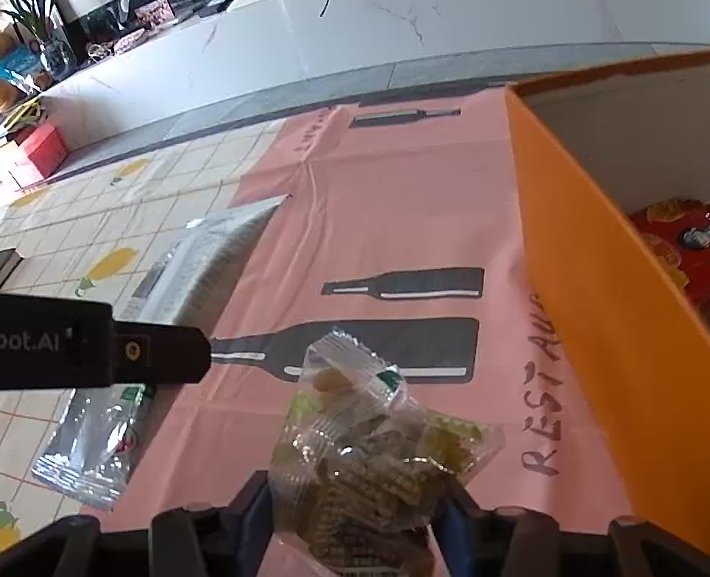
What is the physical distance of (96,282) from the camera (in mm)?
444

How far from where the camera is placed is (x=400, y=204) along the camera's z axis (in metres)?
0.384

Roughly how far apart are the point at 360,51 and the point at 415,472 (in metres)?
1.700

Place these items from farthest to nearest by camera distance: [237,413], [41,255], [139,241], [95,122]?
[95,122]
[41,255]
[139,241]
[237,413]

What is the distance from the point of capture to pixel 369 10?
152.3 centimetres

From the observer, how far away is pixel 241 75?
5.720 ft

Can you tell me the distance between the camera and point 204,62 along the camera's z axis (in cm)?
172.4

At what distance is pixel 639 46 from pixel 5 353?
1.716 metres

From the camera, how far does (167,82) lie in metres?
1.798

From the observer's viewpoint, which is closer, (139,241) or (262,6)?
(139,241)

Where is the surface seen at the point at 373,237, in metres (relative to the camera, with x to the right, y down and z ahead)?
(0.012, -0.034, 0.368)

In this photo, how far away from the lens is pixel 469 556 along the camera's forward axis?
9.1 cm

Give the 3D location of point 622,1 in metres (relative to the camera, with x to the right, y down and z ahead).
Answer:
(0.762, -0.859, 1.313)

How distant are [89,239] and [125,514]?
33.0 centimetres

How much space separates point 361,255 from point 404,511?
0.825 ft

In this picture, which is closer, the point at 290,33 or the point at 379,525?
the point at 379,525

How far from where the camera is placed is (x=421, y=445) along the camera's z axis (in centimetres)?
12.0
